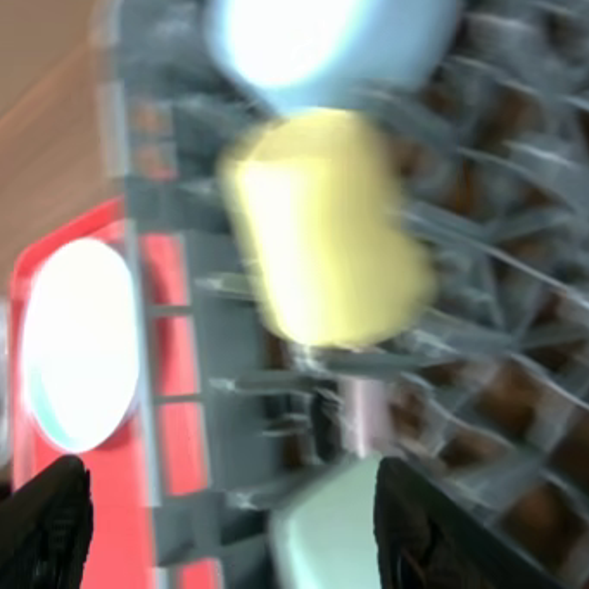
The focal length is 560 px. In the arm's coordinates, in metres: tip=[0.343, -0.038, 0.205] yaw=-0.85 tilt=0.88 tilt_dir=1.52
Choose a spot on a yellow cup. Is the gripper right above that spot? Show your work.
Yellow cup: at (335, 263)
Where the gripper would land: (539, 404)
Offset right in the image ≈ -0.050 m
Offset up in the image ≈ 0.058 m
Image right, in the arm's axes = (cos(yaw), sin(yaw)) = (cos(-0.85), sin(-0.85)) = (0.660, -0.751)
Image up, in the arm's axes = (-sin(yaw), cos(yaw)) = (0.751, 0.660)
Move = offset right × image right + offset up × image up = -0.050 × (0.660, -0.751) + 0.058 × (0.751, 0.660) = (0.011, 0.076) m
Target = tip + move = (0.343, -0.038) + (0.011, 0.076) = (0.354, 0.038) m
Length of the move = √(0.011² + 0.076²) = 0.077 m
Lined up (within 0.02 m)? 0.077 ≥ 0.02, so no
